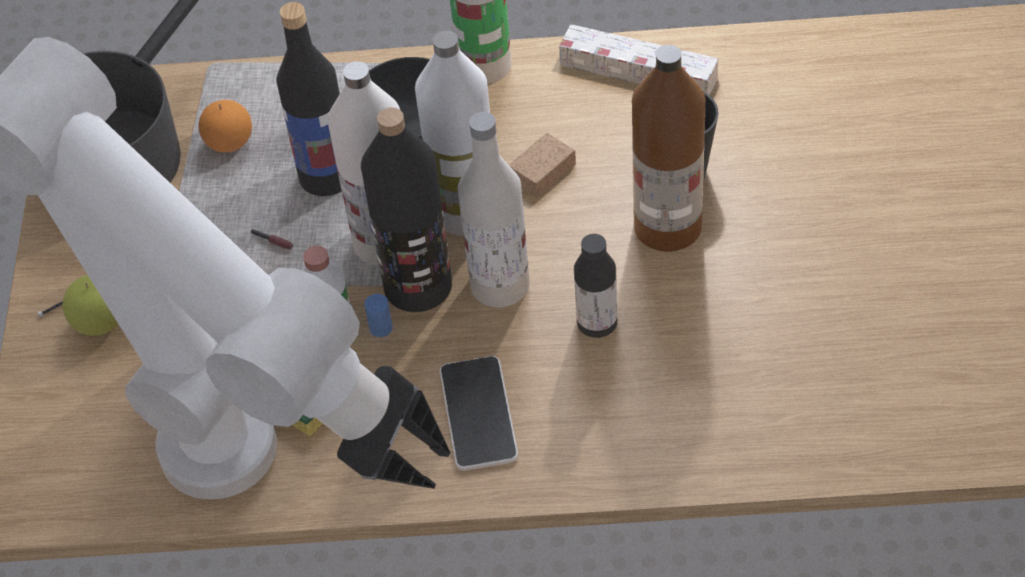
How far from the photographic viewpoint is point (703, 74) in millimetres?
2548

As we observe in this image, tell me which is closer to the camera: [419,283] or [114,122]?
[419,283]

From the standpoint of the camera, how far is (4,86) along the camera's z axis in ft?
5.991

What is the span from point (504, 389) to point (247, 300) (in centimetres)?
53.2

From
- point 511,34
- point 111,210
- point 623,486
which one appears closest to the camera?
point 111,210

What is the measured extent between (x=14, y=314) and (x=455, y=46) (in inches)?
26.81

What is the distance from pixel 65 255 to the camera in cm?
247.2

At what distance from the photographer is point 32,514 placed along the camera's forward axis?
2.228m

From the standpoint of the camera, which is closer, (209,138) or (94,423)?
(94,423)

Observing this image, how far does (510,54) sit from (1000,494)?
35.86 inches

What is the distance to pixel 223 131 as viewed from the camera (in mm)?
2515

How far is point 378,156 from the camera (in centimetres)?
218.2

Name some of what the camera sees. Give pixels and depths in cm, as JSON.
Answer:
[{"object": "bottle", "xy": [492, 220], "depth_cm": 224.2}]

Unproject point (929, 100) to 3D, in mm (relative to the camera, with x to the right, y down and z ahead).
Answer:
(563, -254, 2546)

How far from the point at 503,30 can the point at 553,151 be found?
7.64 inches

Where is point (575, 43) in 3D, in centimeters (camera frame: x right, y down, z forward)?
(8.7, -33.7, 259.9)

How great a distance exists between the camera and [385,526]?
7.180ft

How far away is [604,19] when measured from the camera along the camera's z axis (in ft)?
13.117
